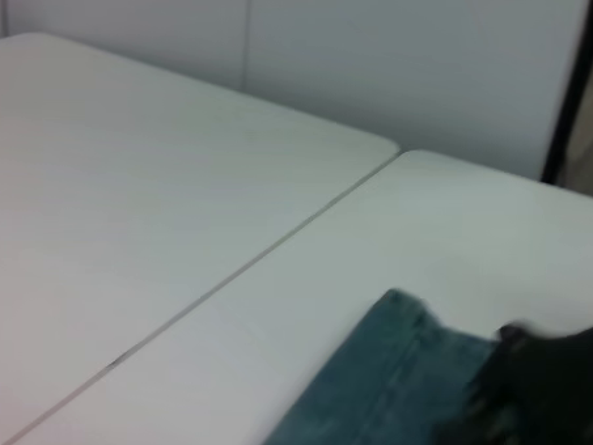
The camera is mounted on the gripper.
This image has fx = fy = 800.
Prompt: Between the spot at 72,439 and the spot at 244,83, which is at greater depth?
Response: The spot at 244,83.

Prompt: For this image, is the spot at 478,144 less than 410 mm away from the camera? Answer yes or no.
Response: No.

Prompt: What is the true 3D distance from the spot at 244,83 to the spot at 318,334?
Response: 538 mm.

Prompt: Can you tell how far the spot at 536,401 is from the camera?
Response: 469 mm.

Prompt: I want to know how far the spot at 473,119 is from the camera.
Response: 939 mm.

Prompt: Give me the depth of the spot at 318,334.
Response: 605 mm.

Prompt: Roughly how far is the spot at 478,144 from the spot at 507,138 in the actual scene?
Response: 35 mm.

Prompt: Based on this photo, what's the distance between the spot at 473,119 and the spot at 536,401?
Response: 525 mm.

